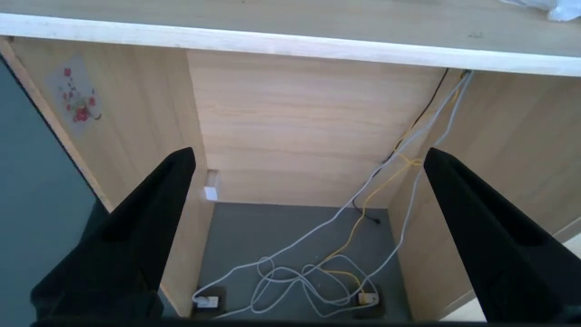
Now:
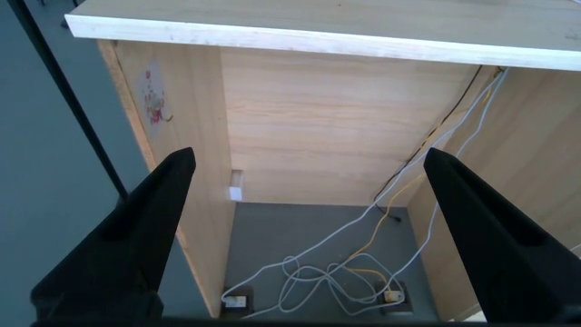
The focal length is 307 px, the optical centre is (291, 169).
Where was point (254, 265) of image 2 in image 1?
[228, 265]
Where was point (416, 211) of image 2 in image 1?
[395, 212]
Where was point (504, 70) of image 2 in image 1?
[470, 72]
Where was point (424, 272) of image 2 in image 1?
[400, 274]
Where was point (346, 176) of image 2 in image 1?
[322, 177]
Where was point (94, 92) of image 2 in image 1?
hidden
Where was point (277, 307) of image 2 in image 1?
[249, 308]
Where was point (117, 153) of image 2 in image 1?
hidden
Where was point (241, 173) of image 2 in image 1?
[217, 172]
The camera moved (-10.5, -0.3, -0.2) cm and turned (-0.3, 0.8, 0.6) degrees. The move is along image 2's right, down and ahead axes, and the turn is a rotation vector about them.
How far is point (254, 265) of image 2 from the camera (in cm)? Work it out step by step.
Match in image 1: (228, 265)
Lens distortion: small
Corrected for the turn = (228, 265) rotated by (0.3, -0.8, -0.6) degrees = (225, 264)
Shift in x = 225 − 254 = -29 px
Pixels from centre = 225 − 291 = -66 px
Depth = (focal length × move right − pixels from centre × move ahead) / shift = (307 × (-10.5) − (-66) × (-0.2)) / (-29) = (-3223.5 − 13.2) / (-29) = -3236.7 / (-29) = 111.6 cm
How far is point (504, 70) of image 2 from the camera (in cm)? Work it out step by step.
Match in image 1: (470, 72)
Lens distortion: small
Corrected for the turn = (470, 72) rotated by (0.3, -0.8, -0.6) degrees = (464, 69)
Shift in x = 464 − 504 = -40 px
Pixels from centre = 464 − 291 = 173 px
Depth = (focal length × move right − pixels from centre × move ahead) / shift = (307 × (-10.5) − 173 × (-0.2)) / (-40) = (-3223.5 − (-34.6)) / (-40) = -3188.9 / (-40) = 79.7 cm
